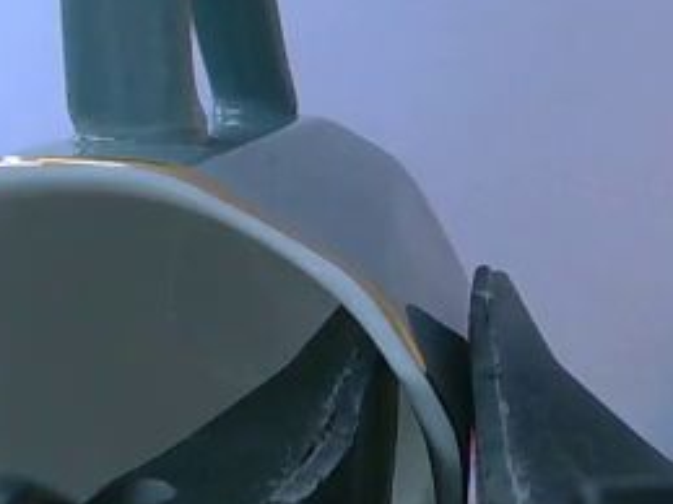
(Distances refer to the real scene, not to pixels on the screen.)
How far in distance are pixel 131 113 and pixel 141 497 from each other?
0.060 m

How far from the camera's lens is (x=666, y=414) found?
32.15 inches

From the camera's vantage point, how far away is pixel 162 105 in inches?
4.93

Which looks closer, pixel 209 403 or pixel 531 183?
pixel 209 403

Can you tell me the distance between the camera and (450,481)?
0.113m

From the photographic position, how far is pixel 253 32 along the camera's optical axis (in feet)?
0.519

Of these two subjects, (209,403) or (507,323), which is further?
(209,403)

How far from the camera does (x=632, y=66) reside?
0.796 meters

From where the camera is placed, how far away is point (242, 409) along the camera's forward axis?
3.87 inches

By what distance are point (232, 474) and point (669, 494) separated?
0.053 metres

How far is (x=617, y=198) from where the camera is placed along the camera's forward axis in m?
0.803

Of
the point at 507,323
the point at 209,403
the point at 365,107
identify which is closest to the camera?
the point at 507,323

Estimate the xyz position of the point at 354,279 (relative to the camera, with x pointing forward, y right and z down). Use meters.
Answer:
(0.113, 0.002, 0.003)

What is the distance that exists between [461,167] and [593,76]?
0.426ft

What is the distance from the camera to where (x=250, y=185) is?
4.73 inches

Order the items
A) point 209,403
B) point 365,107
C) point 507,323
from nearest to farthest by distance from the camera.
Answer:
point 507,323 → point 209,403 → point 365,107

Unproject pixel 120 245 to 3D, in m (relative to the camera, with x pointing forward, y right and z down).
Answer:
(0.151, -0.030, -0.001)

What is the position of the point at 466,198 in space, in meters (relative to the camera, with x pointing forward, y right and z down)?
(0.798, 0.102, -0.042)

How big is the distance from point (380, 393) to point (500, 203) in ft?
2.297

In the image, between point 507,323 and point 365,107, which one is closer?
point 507,323

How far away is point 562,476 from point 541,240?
0.741 meters

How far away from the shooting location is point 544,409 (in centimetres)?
9.2
